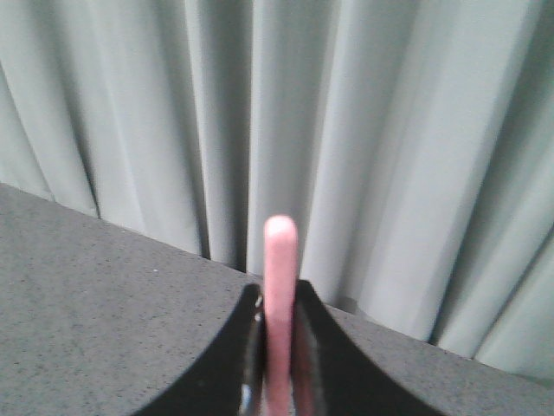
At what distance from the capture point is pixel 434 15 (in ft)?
1.279

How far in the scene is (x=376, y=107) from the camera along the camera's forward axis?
18.28 inches

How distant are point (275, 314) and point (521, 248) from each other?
0.436 metres

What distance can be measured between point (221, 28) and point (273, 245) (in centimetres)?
44.3

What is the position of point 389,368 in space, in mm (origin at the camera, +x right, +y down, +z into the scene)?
(140, 207, 522)

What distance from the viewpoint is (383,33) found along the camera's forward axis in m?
0.416

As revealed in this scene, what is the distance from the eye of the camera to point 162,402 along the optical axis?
2.51 inches

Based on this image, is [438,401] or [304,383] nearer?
[304,383]

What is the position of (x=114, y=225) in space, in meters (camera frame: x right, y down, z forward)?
(-0.266, 0.046, 0.713)

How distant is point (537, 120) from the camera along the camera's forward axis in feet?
1.301

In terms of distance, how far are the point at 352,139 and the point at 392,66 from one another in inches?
3.45

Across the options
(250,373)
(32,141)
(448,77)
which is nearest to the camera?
(250,373)

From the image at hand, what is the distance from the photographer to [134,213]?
68.3 cm

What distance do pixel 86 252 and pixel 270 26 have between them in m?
0.439

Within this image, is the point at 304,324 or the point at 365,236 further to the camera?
the point at 365,236

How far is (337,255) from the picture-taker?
572 mm

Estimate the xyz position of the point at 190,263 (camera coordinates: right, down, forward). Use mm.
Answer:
(-128, 100, 649)

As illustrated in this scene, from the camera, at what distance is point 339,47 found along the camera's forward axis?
419 millimetres

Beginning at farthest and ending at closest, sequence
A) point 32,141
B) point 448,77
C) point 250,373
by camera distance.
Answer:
point 32,141 > point 448,77 > point 250,373

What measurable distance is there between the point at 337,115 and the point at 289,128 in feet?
0.262

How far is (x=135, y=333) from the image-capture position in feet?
1.772

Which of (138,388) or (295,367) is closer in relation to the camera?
(295,367)

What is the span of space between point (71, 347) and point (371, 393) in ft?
1.778
